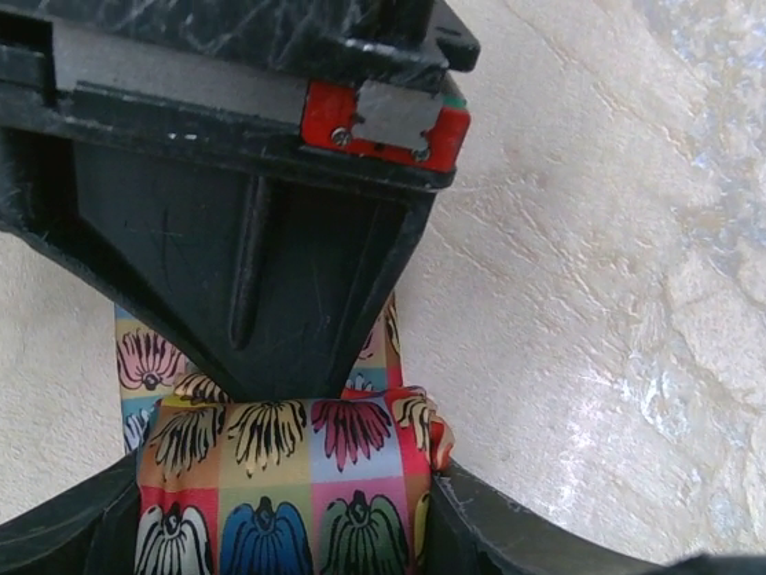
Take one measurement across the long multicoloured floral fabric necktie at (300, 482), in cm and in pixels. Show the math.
Physical span ≈ 4.9 cm
Edges: (139, 485), (429, 480)
Span in the image = √((429 − 139)² + (485 − 480)²) = 290 px
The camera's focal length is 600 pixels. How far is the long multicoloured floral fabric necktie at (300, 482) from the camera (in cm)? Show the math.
Depth = focal length × physical span / span in the image = 600 × 4.9 / 290 = 10.1 cm
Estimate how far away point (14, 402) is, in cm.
16.1
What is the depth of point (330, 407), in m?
0.113
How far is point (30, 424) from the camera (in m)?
0.160
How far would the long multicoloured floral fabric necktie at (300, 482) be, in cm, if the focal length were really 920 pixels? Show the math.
Depth = focal length × physical span / span in the image = 920 × 4.9 / 290 = 15.5 cm
